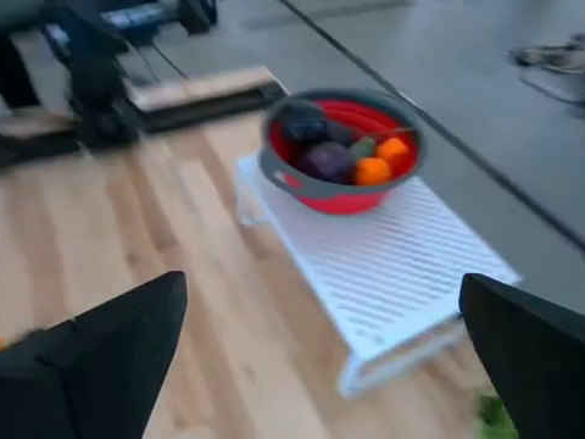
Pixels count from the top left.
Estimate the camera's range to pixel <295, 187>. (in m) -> Approximately 0.420 m.
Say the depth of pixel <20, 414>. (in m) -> 0.050 m from the camera.
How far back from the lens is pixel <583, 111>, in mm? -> About 2577 mm from the camera.
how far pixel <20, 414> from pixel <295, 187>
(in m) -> Just about 0.377 m.
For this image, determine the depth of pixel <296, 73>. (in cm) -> Around 265.7 cm.
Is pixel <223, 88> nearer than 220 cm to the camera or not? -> Yes.
